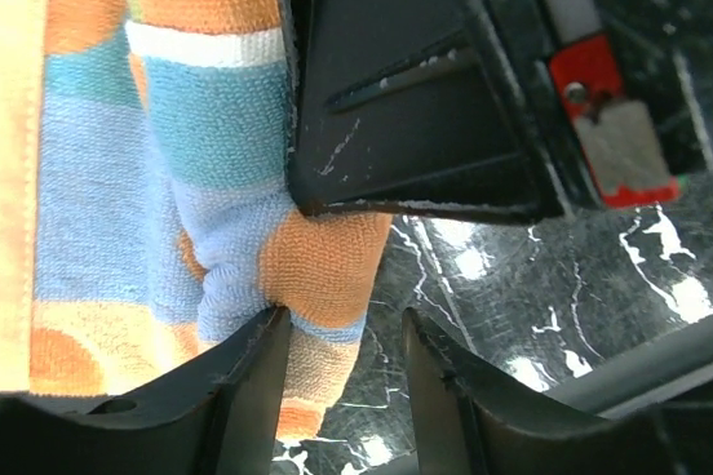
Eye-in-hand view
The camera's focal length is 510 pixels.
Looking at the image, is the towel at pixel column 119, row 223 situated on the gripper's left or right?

left

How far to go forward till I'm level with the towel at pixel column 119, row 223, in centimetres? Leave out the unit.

2

